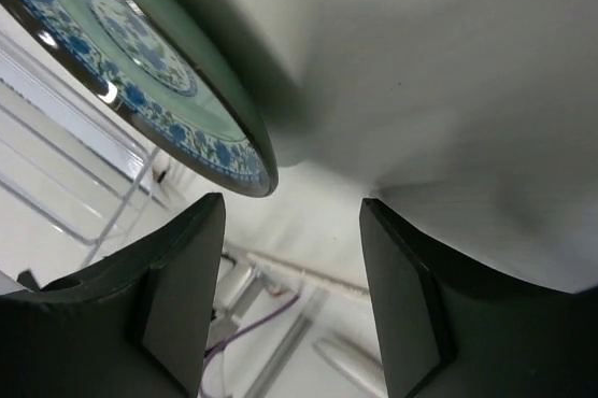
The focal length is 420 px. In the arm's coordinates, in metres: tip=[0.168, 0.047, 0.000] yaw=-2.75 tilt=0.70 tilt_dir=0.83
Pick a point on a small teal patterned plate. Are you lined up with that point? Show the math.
Small teal patterned plate: at (134, 47)
Spot straight below the gripper: (320, 166)
Gap right in the picture ≈ -0.087 m
Gap up in the picture ≈ 0.008 m
Picture right, in the arm's axes = (cos(yaw), sin(yaw)) = (cos(-2.75), sin(-2.75)) = (-0.924, -0.382)
Picture up, in the arm's axes = (-sin(yaw), cos(yaw)) = (0.382, -0.924)
Move = gap right * picture right + gap up * picture up = -0.087 * (-0.924, -0.382) + 0.008 * (0.382, -0.924) = (0.083, 0.026) m
New position = tip + move = (0.168, 0.047) + (0.083, 0.026) = (0.251, 0.073) m
Length of the move = sqrt(0.083^2 + 0.026^2) = 0.087 m
Lined up (within 0.02 m)? 0.087 >= 0.02, so no
